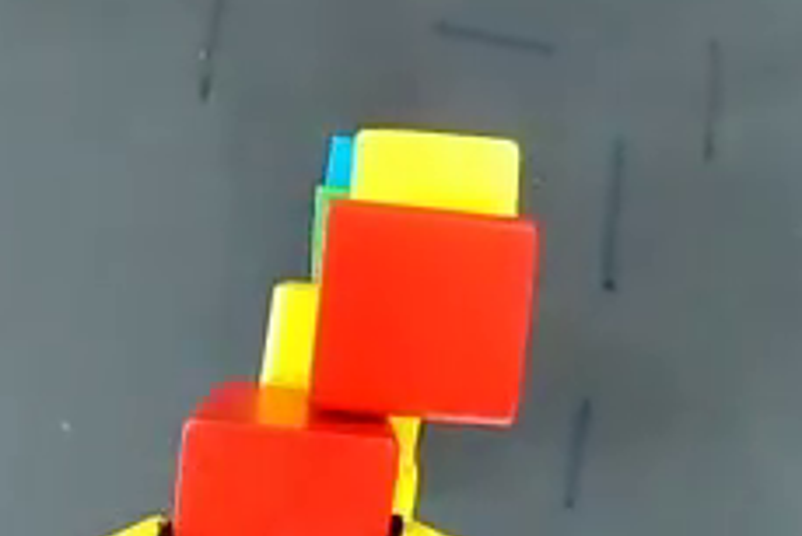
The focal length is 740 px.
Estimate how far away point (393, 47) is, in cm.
21.9
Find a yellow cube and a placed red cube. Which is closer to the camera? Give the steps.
Yellow cube: pixel (425, 169), depth ~ 13.0 cm
Placed red cube: pixel (425, 285), depth ~ 10.2 cm
Depths: 10.2 < 13.0
Closer: placed red cube
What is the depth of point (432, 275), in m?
0.102
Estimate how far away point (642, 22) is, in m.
0.213
